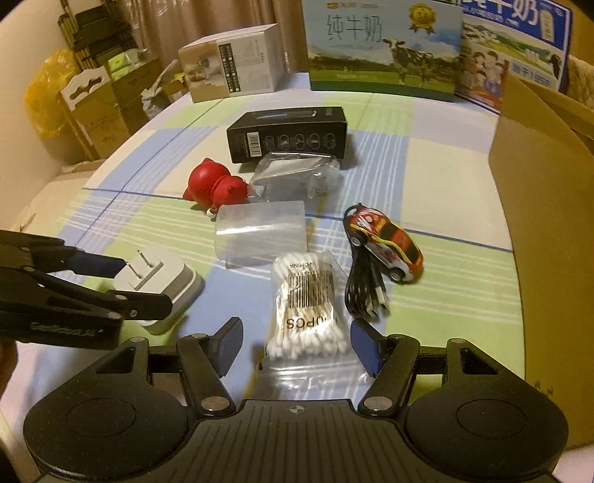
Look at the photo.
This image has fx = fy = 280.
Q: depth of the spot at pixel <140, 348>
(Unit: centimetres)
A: ~7.7 centimetres.
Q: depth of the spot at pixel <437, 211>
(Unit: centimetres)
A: ~24.5 centimetres.
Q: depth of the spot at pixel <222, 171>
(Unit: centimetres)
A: ~26.3 centimetres.
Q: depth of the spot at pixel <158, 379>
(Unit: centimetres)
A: ~15.6 centimetres.
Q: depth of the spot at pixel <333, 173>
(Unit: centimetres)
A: ~27.0 centimetres.
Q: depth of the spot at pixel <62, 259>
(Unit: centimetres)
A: ~16.6 centimetres.
